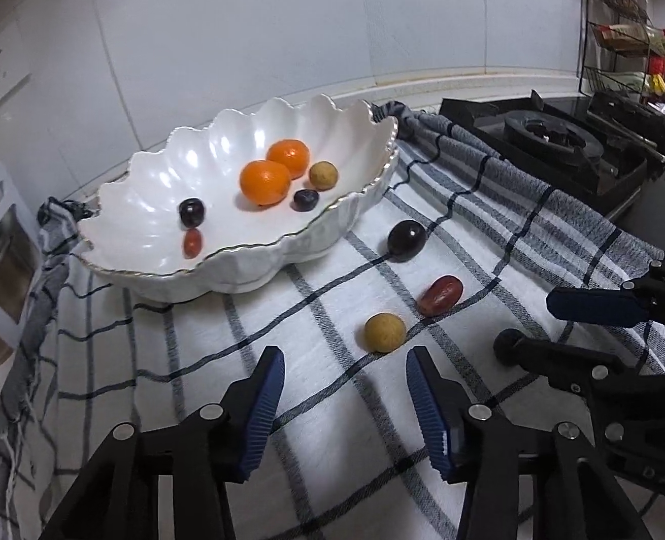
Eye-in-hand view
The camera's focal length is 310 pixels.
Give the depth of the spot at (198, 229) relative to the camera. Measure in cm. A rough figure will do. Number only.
27

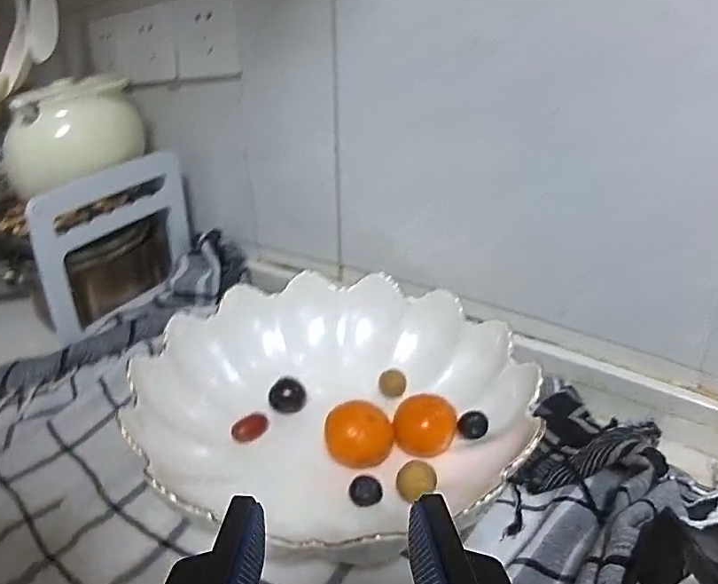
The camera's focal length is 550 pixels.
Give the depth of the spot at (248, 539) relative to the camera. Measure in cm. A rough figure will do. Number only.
10

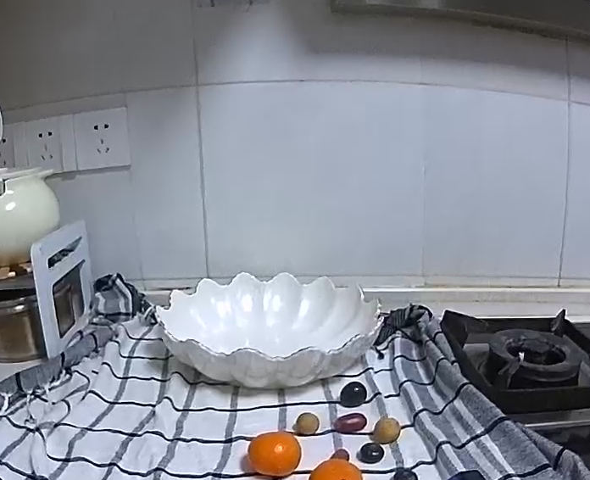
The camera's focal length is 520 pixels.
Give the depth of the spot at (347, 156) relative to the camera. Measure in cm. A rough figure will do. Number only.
78

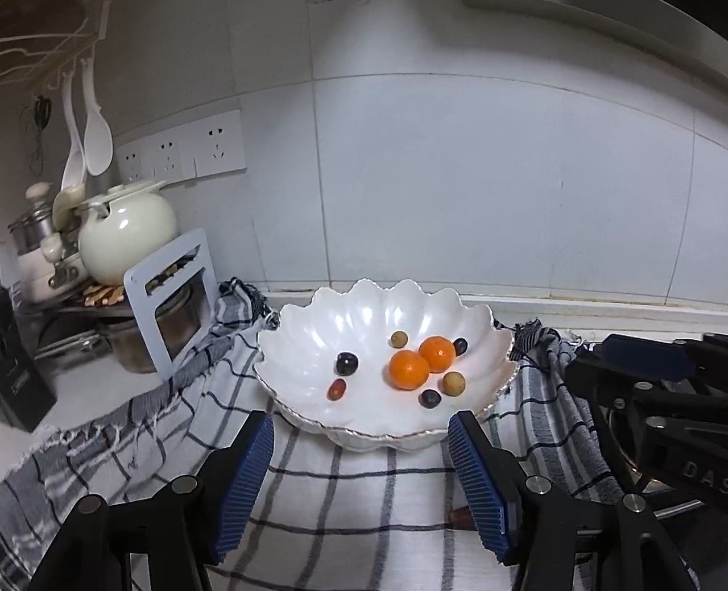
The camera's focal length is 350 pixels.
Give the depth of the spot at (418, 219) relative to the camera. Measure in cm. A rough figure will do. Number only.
47

